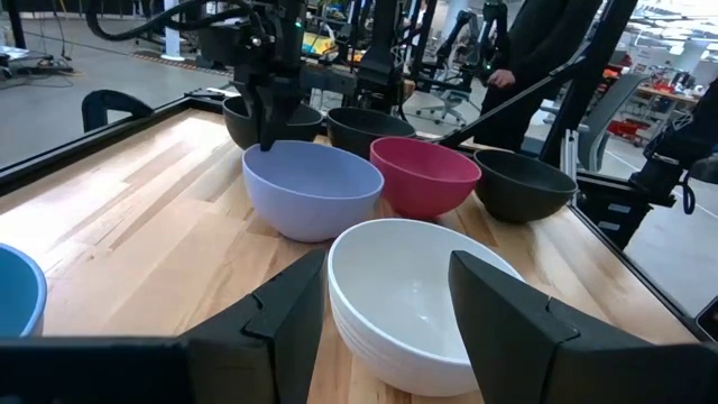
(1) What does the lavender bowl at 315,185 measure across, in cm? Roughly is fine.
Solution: My estimate is 13 cm.
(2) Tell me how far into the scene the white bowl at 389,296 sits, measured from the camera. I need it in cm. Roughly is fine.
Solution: Looks like 32 cm.
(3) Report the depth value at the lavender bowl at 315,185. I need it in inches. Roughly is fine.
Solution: Depth: 18 in.
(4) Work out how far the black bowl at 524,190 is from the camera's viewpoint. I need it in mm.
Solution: It's roughly 475 mm from the lens.
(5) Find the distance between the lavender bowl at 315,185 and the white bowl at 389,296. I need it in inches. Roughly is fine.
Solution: 7 in
